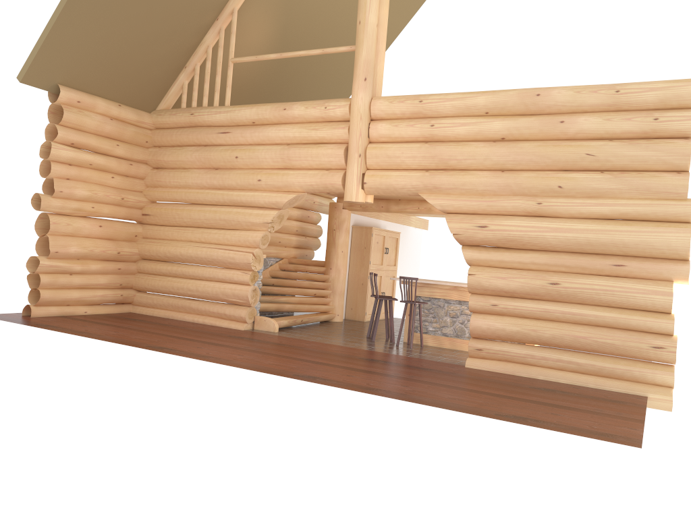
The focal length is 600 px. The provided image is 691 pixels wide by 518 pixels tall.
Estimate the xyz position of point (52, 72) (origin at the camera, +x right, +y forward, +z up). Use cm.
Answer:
(-536, 1096, 342)

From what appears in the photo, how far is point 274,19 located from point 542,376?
9678 mm

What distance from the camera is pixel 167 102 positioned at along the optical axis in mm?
13120

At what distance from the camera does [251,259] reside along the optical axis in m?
11.7

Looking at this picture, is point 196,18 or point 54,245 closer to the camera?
point 54,245

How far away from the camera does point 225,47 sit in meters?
13.2

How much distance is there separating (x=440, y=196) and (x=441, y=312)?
105 inches

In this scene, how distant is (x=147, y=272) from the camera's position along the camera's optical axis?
514 inches

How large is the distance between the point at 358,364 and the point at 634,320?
4011 millimetres

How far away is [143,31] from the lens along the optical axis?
455 inches

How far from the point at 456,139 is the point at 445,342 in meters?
3.92

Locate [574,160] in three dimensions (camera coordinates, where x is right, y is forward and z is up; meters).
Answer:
(3.45, 9.00, 1.49)

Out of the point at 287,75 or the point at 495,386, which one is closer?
the point at 495,386

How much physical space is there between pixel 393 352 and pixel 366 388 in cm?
315

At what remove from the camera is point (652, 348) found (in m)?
8.37

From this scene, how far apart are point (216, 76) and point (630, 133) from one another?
8.08m

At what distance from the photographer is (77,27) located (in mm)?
10627

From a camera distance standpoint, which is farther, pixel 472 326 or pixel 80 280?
pixel 80 280

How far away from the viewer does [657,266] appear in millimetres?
8485

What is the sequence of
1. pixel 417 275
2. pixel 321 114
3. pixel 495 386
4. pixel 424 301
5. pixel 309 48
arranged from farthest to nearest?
1. pixel 417 275
2. pixel 309 48
3. pixel 424 301
4. pixel 321 114
5. pixel 495 386

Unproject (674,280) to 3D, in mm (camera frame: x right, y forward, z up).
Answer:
(4638, 8437, -300)

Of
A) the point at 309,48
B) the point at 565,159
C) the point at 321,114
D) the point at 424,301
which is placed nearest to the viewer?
the point at 565,159

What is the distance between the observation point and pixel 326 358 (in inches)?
366
